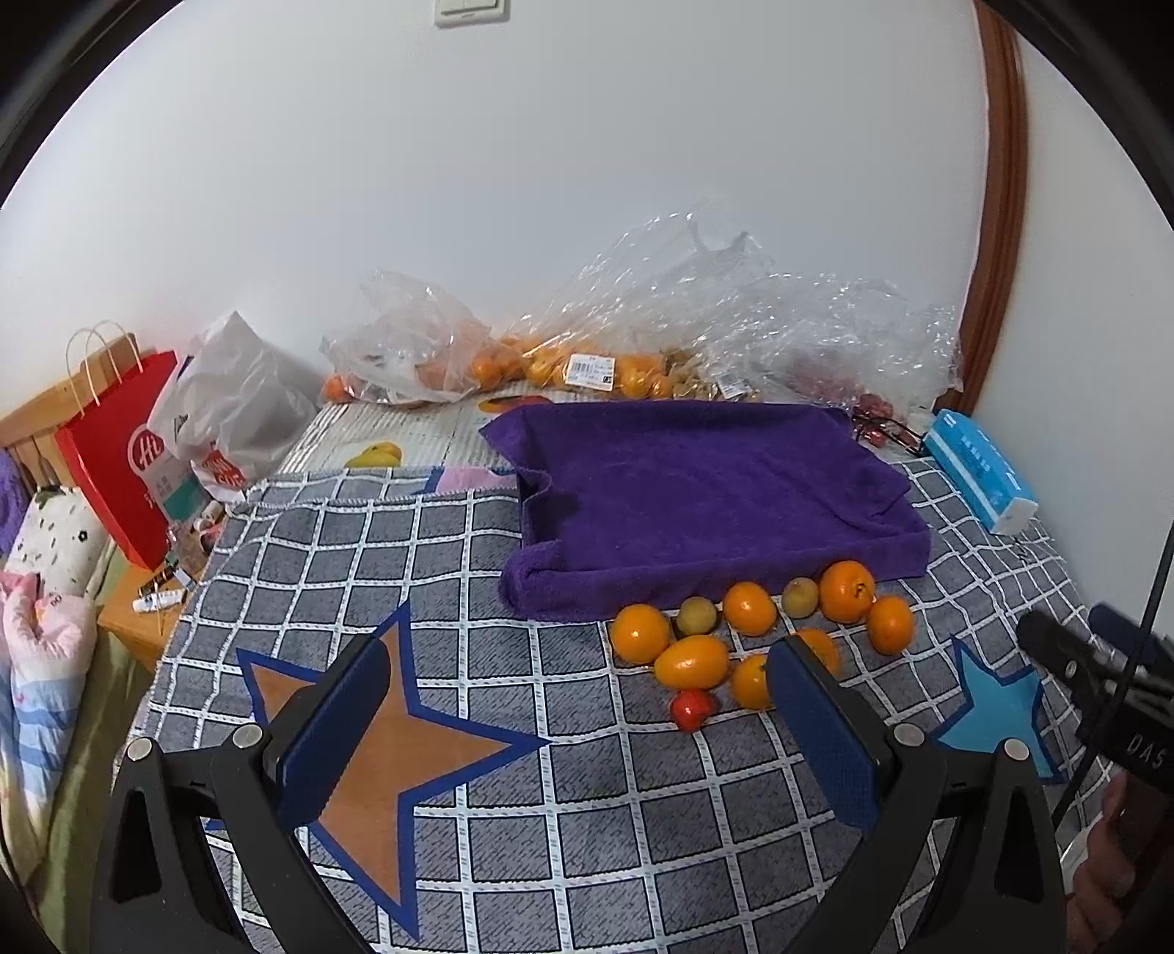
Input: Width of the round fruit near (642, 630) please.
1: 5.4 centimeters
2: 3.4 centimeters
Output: 2: 3.4 centimeters
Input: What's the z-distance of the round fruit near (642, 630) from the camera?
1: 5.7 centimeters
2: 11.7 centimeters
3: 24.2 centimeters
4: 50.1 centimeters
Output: 3: 24.2 centimeters
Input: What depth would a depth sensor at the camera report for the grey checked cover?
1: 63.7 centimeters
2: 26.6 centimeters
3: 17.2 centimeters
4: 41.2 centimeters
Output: 3: 17.2 centimeters
